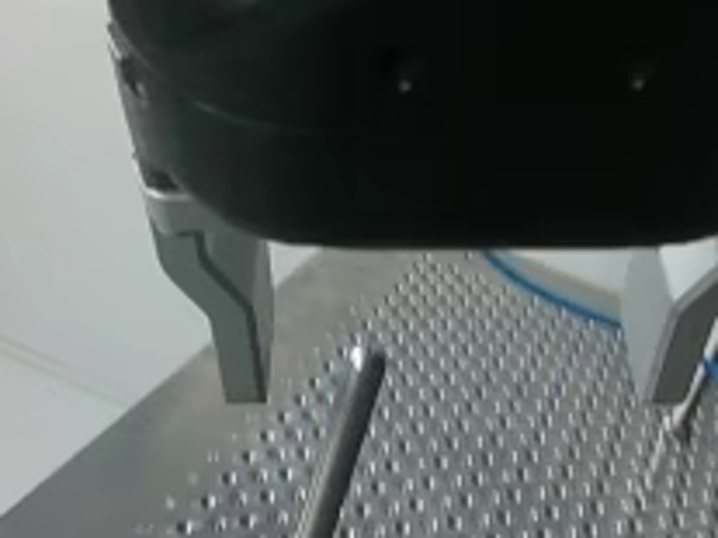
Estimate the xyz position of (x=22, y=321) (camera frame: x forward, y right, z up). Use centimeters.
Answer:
(160.6, -50.9, -7.9)

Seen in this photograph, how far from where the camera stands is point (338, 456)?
30.4 cm

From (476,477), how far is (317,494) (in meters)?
0.23

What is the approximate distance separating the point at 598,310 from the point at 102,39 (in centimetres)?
87.8

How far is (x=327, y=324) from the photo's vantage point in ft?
2.04

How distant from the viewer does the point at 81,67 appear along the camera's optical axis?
1403 mm

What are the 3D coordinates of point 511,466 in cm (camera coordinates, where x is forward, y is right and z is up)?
(53.7, 7.9, -10.2)

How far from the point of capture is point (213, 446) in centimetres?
49.3

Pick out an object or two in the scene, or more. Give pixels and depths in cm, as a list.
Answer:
- upright post [313, 532]: 31.8 cm

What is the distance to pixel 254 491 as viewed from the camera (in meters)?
0.47

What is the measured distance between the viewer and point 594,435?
0.59 meters

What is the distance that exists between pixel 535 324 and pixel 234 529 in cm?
30.5

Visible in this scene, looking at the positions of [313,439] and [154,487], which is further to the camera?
[313,439]

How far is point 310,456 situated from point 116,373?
3.694 ft

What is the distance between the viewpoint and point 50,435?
4.947 ft

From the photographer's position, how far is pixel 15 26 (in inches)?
55.80

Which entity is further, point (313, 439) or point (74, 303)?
point (74, 303)
